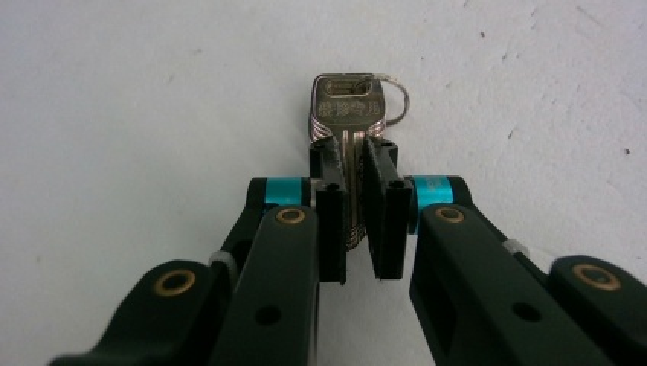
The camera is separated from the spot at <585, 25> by 0.14 metres.
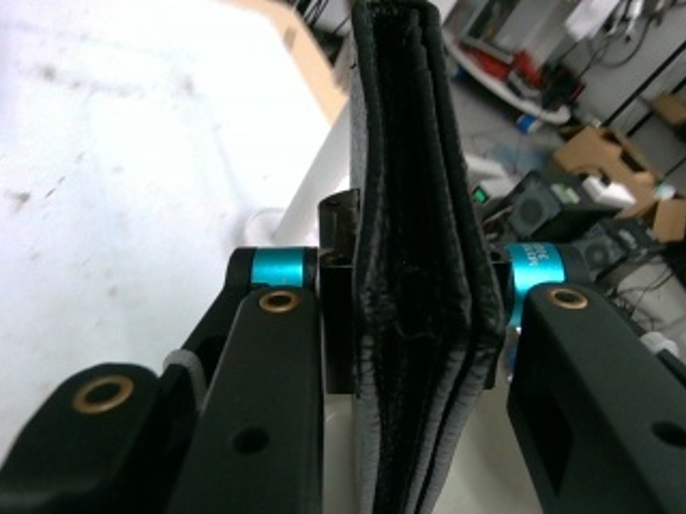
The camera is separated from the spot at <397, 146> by 0.08 metres.
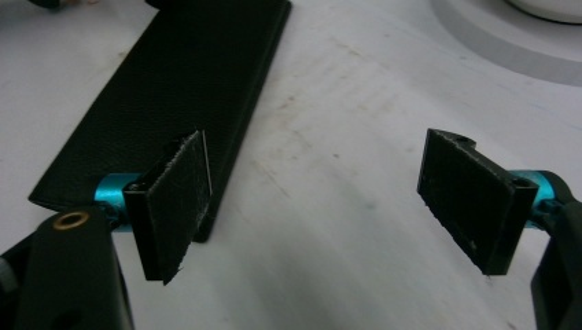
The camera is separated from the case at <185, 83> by 0.17 metres.
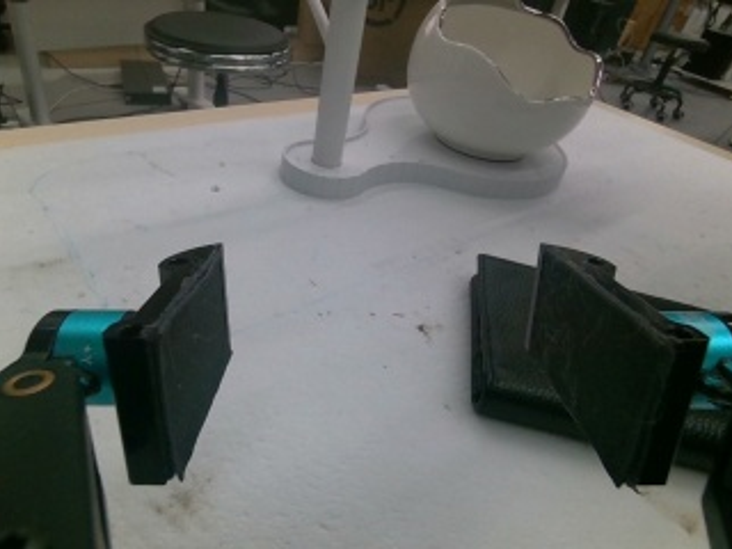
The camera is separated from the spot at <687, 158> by 0.52 metres.
